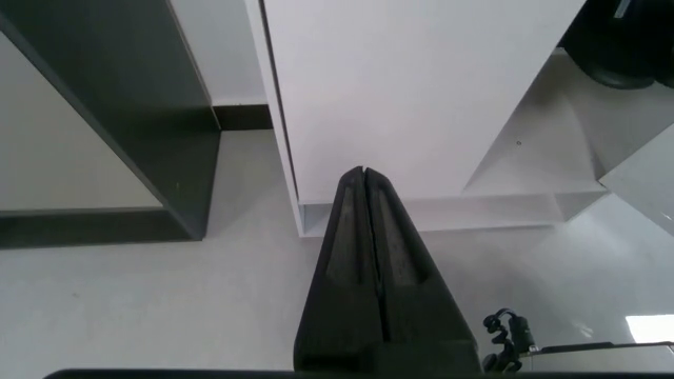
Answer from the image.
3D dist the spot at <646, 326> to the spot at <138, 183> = 75.4 cm
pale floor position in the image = <158, 305>
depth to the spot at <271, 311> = 52.5 cm
